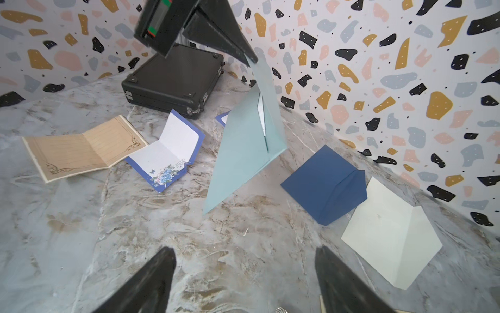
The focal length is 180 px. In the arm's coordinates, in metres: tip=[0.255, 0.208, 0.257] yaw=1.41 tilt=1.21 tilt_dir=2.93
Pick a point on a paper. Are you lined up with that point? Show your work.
Paper: pixel (389, 233)
Going straight down, the gripper lands at: (223, 302)
Offset right in the picture ~ 0.355 m
Offset up in the picture ~ 0.120 m
Picture right, in the arm's axes = (cos(yaw), sin(yaw)) = (cos(1.41), sin(1.41)) = (0.160, 0.987)
Picture up, in the arm's axes = (-sin(yaw), cos(yaw)) = (-0.987, 0.160)
Move = offset right * picture right + offset up * picture up = 0.355 * (0.160, 0.987) + 0.120 * (-0.987, 0.160) = (-0.062, 0.370) m
Goal = tip + move = (0.255, 0.208) + (-0.062, 0.370) = (0.193, 0.578) m
Distance to move = sqrt((-0.062)**2 + 0.370**2) = 0.375 m
Lined up (within 0.02 m)? 0.375 >= 0.02, so no
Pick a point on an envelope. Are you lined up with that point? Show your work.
Envelope: pixel (327, 187)
Going straight down, the gripper lands at: (223, 302)
Offset right in the picture ~ 0.236 m
Offset up in the picture ~ 0.217 m
Picture right, in the arm's axes = (cos(yaw), sin(yaw)) = (cos(1.41), sin(1.41)) = (0.160, 0.987)
Picture up, in the arm's axes = (-sin(yaw), cos(yaw)) = (-0.987, 0.160)
Move = offset right * picture right + offset up * picture up = 0.236 * (0.160, 0.987) + 0.217 * (-0.987, 0.160) = (-0.176, 0.268) m
Goal = tip + move = (0.255, 0.208) + (-0.176, 0.268) = (0.079, 0.476) m
Distance to move = sqrt((-0.176)**2 + 0.268**2) = 0.321 m
Lined up (within 0.02 m)? 0.321 >= 0.02, so no
